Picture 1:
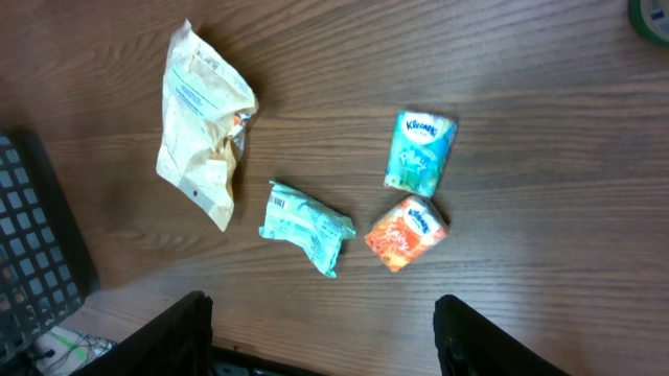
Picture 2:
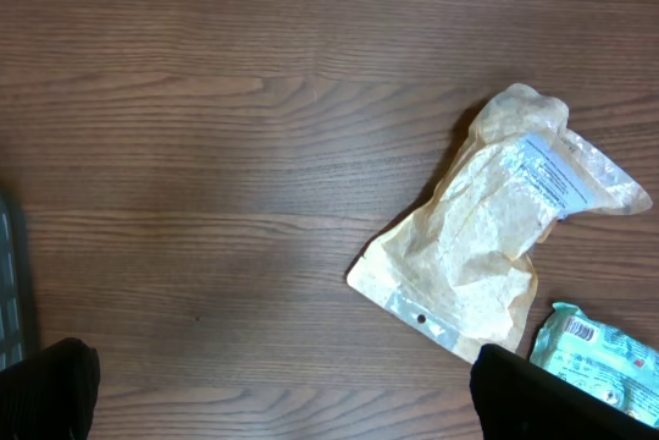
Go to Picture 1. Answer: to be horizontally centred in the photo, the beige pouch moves right.
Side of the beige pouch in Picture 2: right.
